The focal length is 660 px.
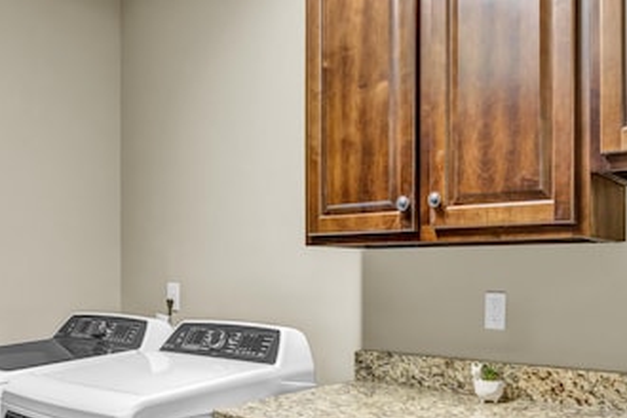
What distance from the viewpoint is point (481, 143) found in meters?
1.59

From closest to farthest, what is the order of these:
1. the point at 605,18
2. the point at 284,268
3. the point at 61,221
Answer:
the point at 605,18 < the point at 284,268 < the point at 61,221

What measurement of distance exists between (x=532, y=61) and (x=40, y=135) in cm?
238

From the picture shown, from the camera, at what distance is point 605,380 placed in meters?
1.63

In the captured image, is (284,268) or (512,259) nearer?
(512,259)

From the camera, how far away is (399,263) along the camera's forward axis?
2.18 meters

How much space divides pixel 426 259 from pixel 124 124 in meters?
1.90

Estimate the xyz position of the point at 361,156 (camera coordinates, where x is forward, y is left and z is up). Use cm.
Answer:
(184, -14, 14)

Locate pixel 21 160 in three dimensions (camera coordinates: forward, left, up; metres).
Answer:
(3.12, 1.23, 0.19)

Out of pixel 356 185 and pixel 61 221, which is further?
pixel 61 221

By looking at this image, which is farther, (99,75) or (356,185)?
(99,75)

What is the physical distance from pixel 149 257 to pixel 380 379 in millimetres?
1488

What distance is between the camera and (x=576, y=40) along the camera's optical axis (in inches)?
57.2

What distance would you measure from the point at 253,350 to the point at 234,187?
0.83 m

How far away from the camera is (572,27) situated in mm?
1454

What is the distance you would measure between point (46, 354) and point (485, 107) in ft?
5.90

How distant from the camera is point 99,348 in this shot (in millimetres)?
2652

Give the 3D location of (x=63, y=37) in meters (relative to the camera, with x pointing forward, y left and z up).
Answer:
(3.29, 1.09, 0.75)

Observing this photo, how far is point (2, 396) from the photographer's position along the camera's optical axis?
2.11 meters

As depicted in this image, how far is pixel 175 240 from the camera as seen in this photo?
3.08 m

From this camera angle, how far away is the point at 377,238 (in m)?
1.81

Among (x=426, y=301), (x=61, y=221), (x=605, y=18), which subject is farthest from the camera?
(x=61, y=221)

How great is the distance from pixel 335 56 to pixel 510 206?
2.29 feet
